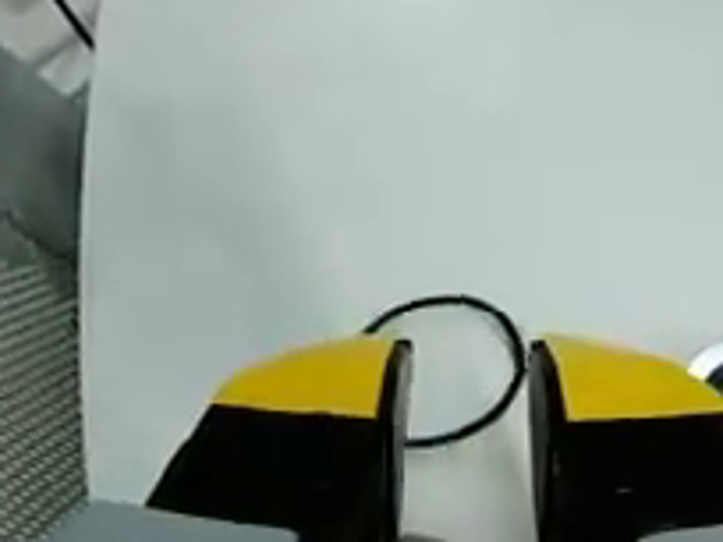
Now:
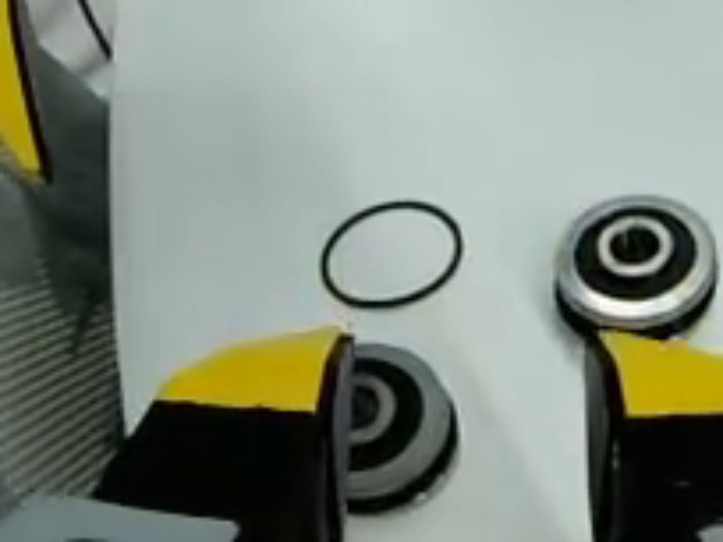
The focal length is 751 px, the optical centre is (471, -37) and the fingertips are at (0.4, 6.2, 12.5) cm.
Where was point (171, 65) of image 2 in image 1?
[149, 57]
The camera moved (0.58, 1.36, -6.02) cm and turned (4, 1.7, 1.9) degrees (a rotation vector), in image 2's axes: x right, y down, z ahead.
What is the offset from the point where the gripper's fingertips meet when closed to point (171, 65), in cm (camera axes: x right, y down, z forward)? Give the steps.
Match in image 1: (149, 57)
Lens distortion: significant, but it mostly cancels in the depth
Without the rotation = (149, 57) rotated by (-4, -1.7, -1.9) degrees = (123, 124)
Disparity in y = 124 − 65 = 59 px
Pixels from centre = 124 − (-37) = 161 px
Depth = (focal length × move down − pixels from centre × move ahead) / disparity = (751 × 1.36 − 161 × (-6.02)) / 59 = (1021.36 − (-969.22)) / 59 = 1990.58 / 59 = 33.7 cm
Right of the camera ≈ -14.3 cm
Down from the camera ≈ 4.9 cm
Offset = (right, down, depth) − fingertips = (-14.3, 4.9, 33.7) − (0.4, 6.2, 12.5) = (-14.7, -1.3, 21.2) cm
Between the fingers? no
